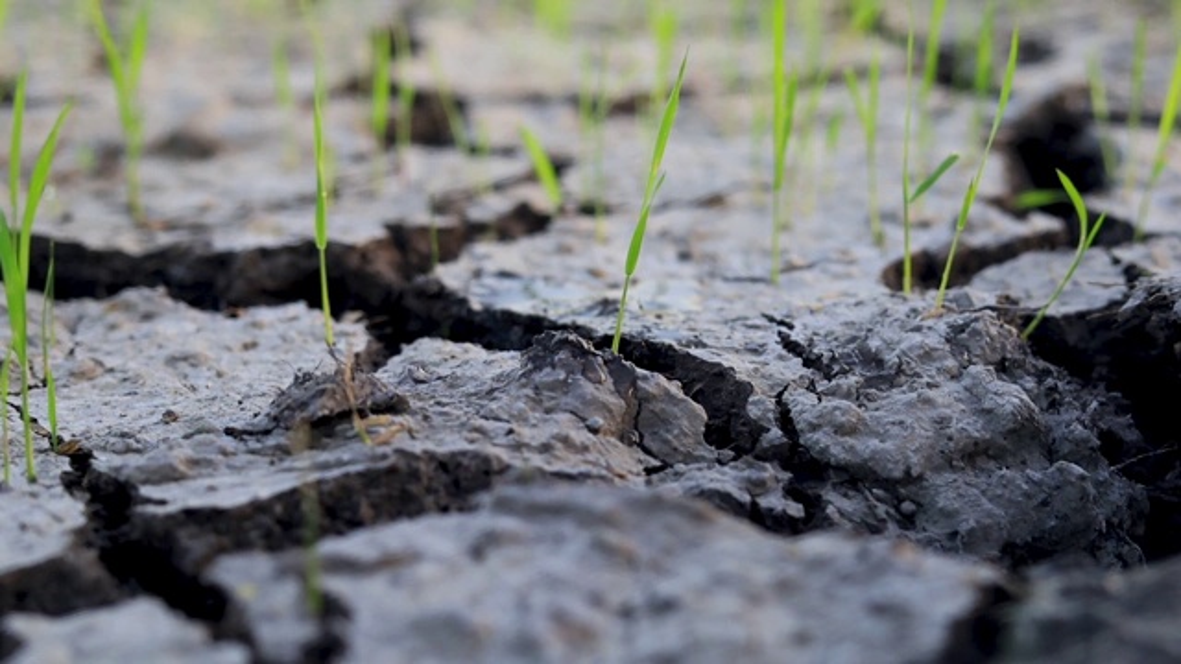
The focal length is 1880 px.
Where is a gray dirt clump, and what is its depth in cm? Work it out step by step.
Location: (953, 436)
Edges: (783, 340), (1141, 513)
Apparent span = sqrt((1141 - 783)^2 + (513 - 340)^2) = 398 px
Actual span: about 9.5 cm
Depth = focal length * actual span / apparent span = 1880 * 9.5 / 398 = 44.9 cm
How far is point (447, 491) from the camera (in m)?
0.409
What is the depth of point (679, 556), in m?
0.365
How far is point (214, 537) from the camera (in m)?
0.398
